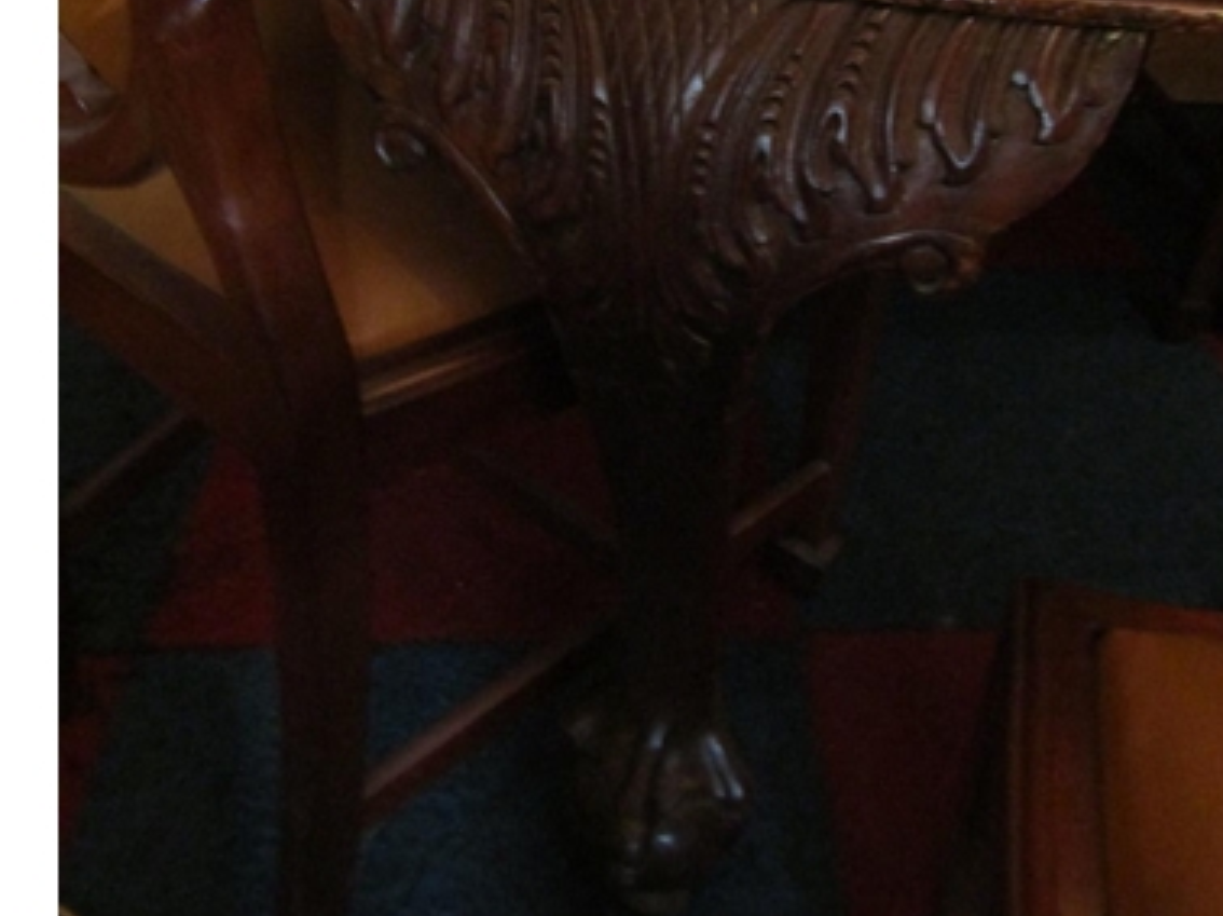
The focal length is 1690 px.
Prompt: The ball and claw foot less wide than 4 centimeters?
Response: no

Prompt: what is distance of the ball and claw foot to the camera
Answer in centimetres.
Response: 94.7 centimeters

